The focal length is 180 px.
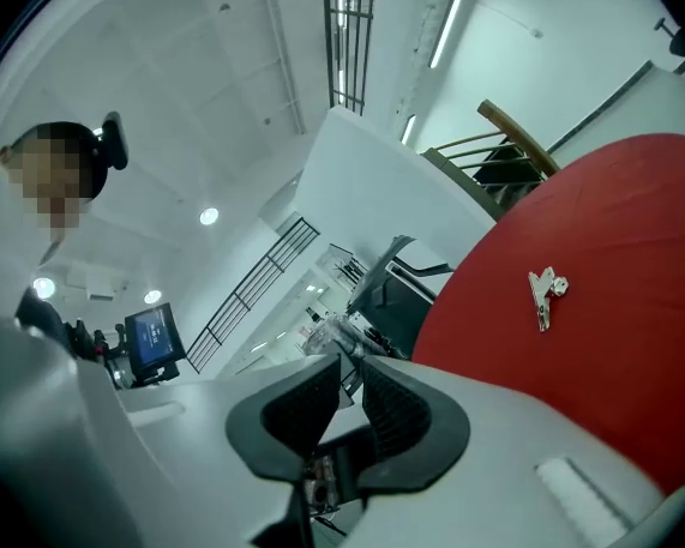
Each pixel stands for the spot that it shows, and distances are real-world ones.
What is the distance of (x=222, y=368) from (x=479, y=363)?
295.58 inches

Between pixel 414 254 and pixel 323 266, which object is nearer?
pixel 414 254

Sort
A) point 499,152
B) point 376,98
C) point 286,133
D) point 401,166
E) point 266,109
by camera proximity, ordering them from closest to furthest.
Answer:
point 401,166 < point 499,152 < point 376,98 < point 266,109 < point 286,133

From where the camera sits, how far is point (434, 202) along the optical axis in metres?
1.112

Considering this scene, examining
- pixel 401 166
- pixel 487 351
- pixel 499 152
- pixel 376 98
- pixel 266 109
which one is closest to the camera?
pixel 487 351

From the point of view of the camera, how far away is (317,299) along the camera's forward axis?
604.5cm

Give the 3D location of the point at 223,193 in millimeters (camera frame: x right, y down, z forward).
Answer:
(-3857, -2542, 5012)

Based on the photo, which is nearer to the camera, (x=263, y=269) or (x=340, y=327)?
(x=340, y=327)

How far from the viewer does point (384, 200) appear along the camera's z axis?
5.015ft

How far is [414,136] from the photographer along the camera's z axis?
11.102ft

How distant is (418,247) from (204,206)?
20.483ft

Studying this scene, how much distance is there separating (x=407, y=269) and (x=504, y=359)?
90.3 cm

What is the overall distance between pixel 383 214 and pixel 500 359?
160.9 centimetres

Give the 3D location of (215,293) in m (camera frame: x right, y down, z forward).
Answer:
(-4.499, 0.703, 5.751)

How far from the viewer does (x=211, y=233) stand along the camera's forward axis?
17.696ft

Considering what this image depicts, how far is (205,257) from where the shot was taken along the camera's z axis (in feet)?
18.855

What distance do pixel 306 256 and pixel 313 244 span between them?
42.7 cm

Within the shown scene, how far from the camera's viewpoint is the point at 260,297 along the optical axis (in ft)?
18.266

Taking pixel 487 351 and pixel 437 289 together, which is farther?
pixel 437 289

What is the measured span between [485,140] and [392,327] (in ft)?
9.297

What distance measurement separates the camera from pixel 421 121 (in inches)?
116.38

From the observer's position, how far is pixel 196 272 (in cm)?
583.1

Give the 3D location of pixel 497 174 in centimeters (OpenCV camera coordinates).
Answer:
(207.7, -134.0, 176.5)
